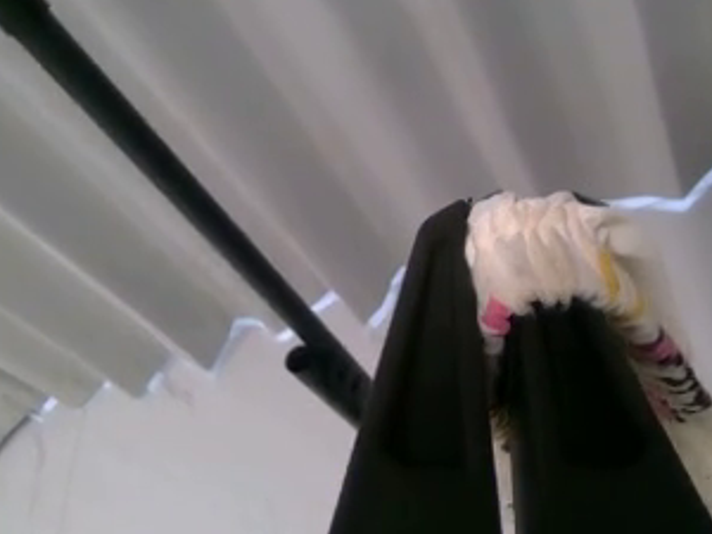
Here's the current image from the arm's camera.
Compared with point [283, 426], is point [205, 160] closer to the camera?
yes

Say the depth of point [376, 335]. [m]
1.49m from the camera.

Which one is more distant from the lens: point [32, 380] or point [314, 257]?
Probably point [32, 380].

So is point [373, 155] further from the camera than 2m, would you say?
no

